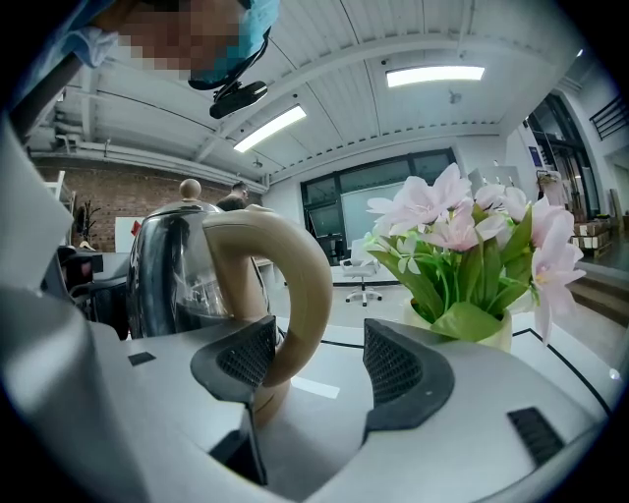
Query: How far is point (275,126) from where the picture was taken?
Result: Looks like 1.59 m.
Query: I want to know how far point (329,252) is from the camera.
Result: About 3.47 m.
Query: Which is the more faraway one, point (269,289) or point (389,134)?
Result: Looks like point (269,289).
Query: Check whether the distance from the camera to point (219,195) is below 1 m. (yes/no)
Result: No.
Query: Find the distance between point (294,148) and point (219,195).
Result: It comes to 1.85 m.
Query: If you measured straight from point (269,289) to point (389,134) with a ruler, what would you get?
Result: About 4.22 m, straight-line.
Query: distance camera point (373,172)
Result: 2.97 m, roughly.
